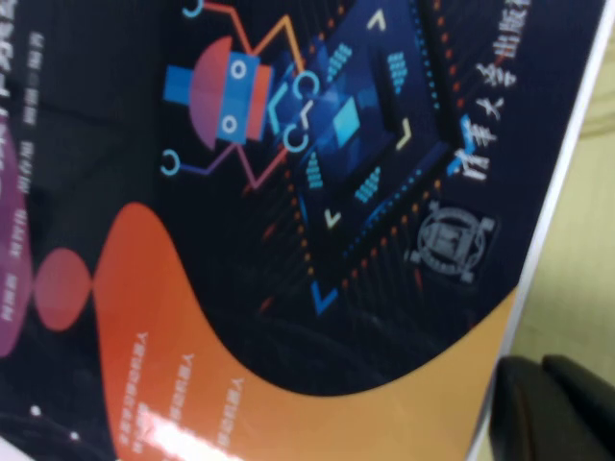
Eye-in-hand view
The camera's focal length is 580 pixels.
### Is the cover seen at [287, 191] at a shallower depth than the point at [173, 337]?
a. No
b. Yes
b

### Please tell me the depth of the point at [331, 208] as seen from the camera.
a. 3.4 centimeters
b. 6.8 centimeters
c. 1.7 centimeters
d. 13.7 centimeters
d

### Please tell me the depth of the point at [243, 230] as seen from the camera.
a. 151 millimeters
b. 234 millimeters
a

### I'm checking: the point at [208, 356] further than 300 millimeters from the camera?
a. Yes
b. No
b

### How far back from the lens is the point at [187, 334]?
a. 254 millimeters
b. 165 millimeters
b

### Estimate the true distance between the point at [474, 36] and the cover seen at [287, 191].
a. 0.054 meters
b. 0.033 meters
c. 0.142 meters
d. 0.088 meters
a

